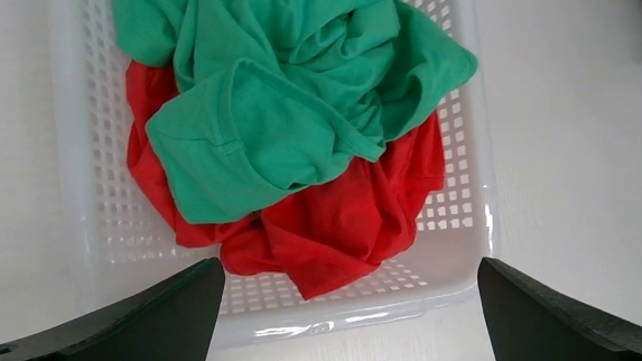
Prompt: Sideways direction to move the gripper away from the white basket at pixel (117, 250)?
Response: right

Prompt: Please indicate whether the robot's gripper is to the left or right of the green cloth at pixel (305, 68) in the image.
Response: right

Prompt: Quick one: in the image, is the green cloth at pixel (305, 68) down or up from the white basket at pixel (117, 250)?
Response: up

